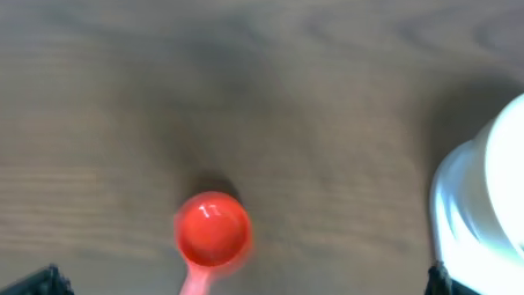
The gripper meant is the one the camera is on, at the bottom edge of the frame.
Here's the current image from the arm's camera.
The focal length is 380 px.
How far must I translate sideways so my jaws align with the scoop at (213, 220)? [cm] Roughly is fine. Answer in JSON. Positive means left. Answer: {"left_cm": 3}
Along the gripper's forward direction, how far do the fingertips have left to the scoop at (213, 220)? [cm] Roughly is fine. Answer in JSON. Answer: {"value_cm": 21}
